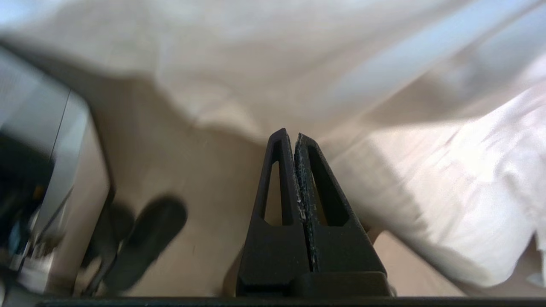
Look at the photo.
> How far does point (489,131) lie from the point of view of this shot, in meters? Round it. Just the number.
0.38
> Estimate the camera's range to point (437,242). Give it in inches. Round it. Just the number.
18
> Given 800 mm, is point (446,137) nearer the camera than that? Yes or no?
Yes
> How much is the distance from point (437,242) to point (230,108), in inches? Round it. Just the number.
17
